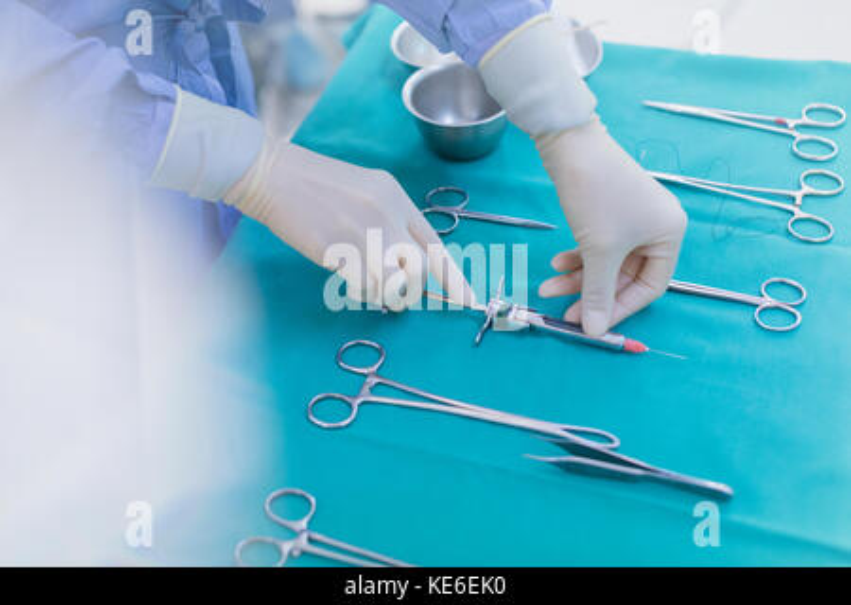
Query: Which has the larger distance to the camera, the metal ring handle near x=263, y=541 or the surface at x=197, y=256?
Result: surface at x=197, y=256
Query: How far back from the lens is the surface at x=564, y=131 in centimetres? Leave out the unit.
Result: 65.1
Query: If I'm looking through this camera, how far away is the white latex glove near x=311, y=205 in centimetres? Leave out the unit.
Result: 65.2
